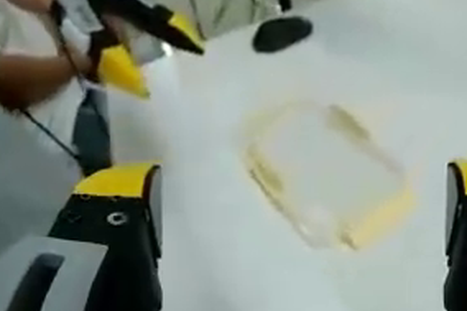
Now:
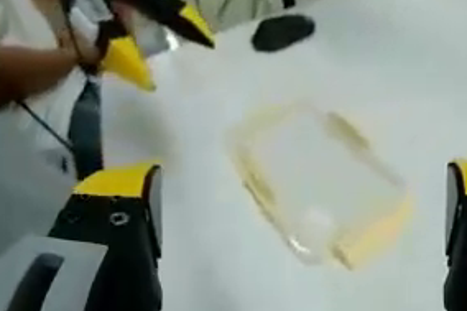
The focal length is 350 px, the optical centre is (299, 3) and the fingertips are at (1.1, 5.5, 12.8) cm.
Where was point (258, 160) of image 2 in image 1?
[265, 152]
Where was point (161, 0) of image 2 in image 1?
[150, 11]
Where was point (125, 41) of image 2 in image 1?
[118, 50]
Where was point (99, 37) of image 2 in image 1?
[91, 47]
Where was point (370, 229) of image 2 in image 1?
[373, 214]
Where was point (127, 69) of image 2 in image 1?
[121, 78]
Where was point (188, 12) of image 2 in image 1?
[177, 21]
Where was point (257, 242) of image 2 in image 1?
[265, 230]
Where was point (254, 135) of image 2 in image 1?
[260, 130]
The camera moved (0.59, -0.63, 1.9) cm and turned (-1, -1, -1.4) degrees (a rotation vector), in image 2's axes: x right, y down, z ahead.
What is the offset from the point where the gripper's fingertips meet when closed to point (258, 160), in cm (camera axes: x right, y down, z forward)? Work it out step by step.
Same point in image 1: (265, 152)
Lens distortion: too large to triangulate
Depth ≈ 31.1 cm
Right of the camera ≈ -3.9 cm
Down from the camera ≈ 15.1 cm
Offset = (right, down, depth) - fingertips = (-3.9, 15.1, 31.1) - (1.1, 5.5, 12.8) = (-5.0, 9.6, 18.3) cm
Is that point where the fingertips would close? no
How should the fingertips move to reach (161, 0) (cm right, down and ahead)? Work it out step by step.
Same point in image 1: (150, 11)
Lens distortion: too large to triangulate
Depth ≈ 32.7 cm
Right of the camera ≈ -13.6 cm
Down from the camera ≈ -0.3 cm
Offset = (right, down, depth) - fingertips = (-13.6, -0.3, 32.7) - (1.1, 5.5, 12.8) = (-14.7, -5.8, 19.9) cm
Is that point where the fingertips would close? no
